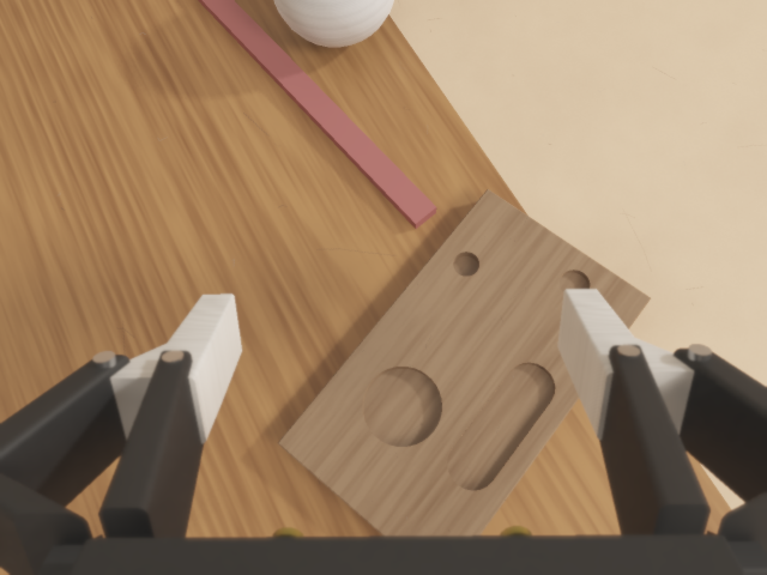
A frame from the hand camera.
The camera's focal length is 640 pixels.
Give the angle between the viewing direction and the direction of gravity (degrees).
19 deg.

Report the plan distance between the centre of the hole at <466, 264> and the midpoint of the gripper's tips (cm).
5 centimeters.

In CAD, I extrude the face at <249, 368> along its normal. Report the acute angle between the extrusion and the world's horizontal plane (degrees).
90 deg.

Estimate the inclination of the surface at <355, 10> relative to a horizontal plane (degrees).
74 deg.

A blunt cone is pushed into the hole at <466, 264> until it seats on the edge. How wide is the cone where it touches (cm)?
1 centimeter.

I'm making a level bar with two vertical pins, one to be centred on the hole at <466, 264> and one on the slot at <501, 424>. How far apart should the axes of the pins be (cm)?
6 centimeters.

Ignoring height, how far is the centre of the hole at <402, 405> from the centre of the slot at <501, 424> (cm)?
4 centimeters.

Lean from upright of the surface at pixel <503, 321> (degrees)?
90 deg.

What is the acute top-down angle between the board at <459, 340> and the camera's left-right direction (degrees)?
51 deg.

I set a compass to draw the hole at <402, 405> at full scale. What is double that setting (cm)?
3 centimeters.

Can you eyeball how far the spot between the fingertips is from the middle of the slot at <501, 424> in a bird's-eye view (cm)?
4 centimeters.

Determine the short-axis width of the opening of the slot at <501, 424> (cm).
2 centimeters.

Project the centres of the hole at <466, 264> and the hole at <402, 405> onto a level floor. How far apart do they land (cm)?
6 centimeters.

